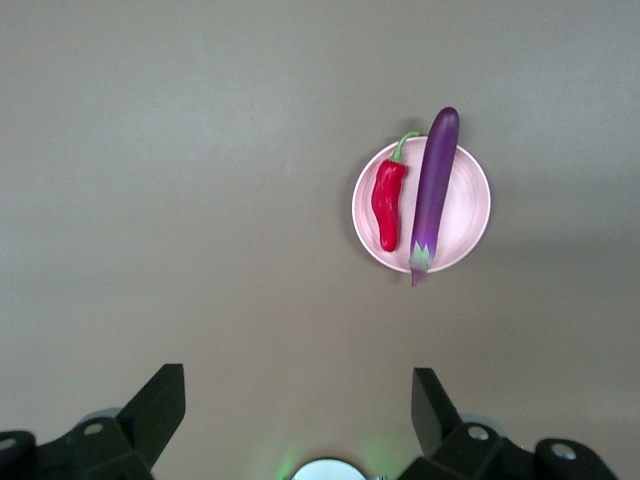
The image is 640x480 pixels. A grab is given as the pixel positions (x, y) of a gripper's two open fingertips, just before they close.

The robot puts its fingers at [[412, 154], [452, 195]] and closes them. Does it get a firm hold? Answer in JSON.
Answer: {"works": true}

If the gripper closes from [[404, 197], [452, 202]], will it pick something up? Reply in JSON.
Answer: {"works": true}

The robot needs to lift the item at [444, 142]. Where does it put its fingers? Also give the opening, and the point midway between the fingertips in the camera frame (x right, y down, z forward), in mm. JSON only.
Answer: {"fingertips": [[407, 199], [448, 203]], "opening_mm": 59, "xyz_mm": [151, -62, 559]}

